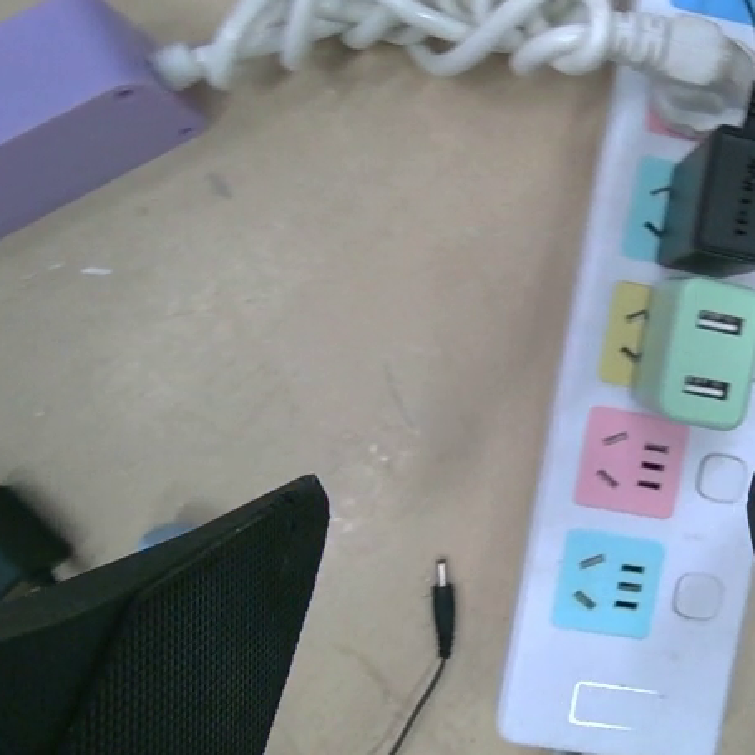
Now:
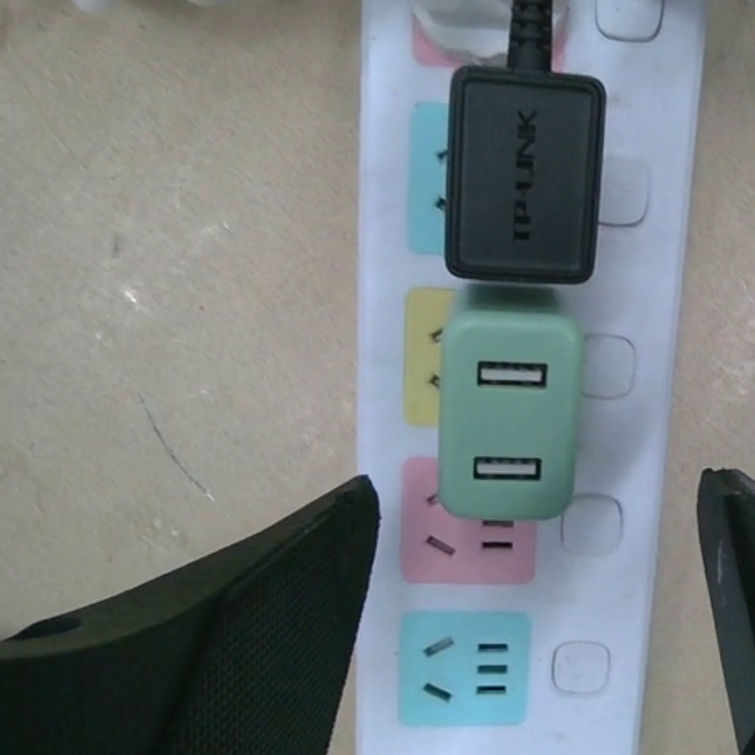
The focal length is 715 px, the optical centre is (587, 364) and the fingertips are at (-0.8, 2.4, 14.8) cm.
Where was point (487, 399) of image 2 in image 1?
[700, 336]
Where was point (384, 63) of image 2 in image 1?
[627, 127]
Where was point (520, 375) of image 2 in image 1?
[723, 325]
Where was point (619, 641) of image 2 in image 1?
[731, 578]
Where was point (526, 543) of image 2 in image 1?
[671, 486]
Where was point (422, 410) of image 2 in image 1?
[613, 371]
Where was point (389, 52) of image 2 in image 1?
[632, 120]
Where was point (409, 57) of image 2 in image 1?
[643, 126]
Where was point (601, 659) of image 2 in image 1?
[715, 592]
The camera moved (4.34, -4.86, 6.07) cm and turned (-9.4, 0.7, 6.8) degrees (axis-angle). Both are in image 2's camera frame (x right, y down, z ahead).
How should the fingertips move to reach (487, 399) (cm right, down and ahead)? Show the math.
Same point in image 1: (700, 336)
Lens distortion: small
Corrected for the turn = (700, 336) rotated by (9.4, -0.7, -6.8) degrees = (682, 204)
Parallax in x = 682 − 487 = 195 px
Pixels from centre = 682 − 587 = 95 px
Depth = (focal length × move right − pixels from centre × move ahead) / parallax = (715 × 4.34 − 95 × 6.07) / 195 = (3103.1 − 576.65) / 195 = 2526.45 / 195 = 13.0 cm
Right of the camera = (x − centre x) × depth / focal length = (487 − 587) × 13.0 / 715 = -1.8 cm
Down from the camera = (y − centre y) × depth / focal length = (399 − 364) × 13.0 / 715 = 0.6 cm
From the fingertips = (right, down, depth) − fingertips = (-1.8, 0.6, 13.0) − (-0.8, 2.4, 14.8) = (-1.0, -1.8, -1.8) cm
Is that point where the fingertips would close? no
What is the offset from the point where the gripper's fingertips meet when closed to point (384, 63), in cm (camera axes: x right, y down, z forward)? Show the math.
Same point in image 1: (627, 127)
Lens distortion: small
Corrected for the turn = (627, 127) rotated by (9.4, -0.7, -6.8) degrees = (583, -14)
Parallax in x = 583 − 384 = 199 px
Pixels from centre = 583 − 587 = -4 px
Depth = (focal length × move right − pixels from centre × move ahead) / parallax = (715 × 4.34 − (-4) × 6.07) / 199 = (3103.1 − (-24.28)) / 199 = 3127.38 / 199 = 15.7 cm
Right of the camera = (x − centre x) × depth / focal length = (384 − 587) × 15.7 / 715 = -4.5 cm
Down from the camera = (y − centre y) × depth / focal length = (63 − 364) × 15.7 / 715 = -6.6 cm
From the fingertips = (right, down, depth) − fingertips = (-4.5, -6.6, 15.7) − (-0.8, 2.4, 14.8) = (-3.7, -9.0, 0.9) cm
Is that point where the fingertips would close? no
